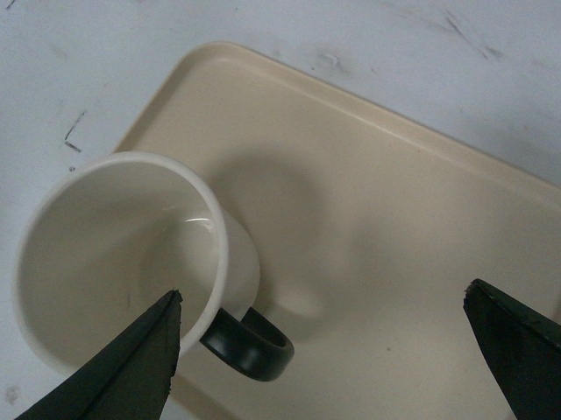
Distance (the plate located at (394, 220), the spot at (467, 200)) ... 47 mm
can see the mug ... Yes
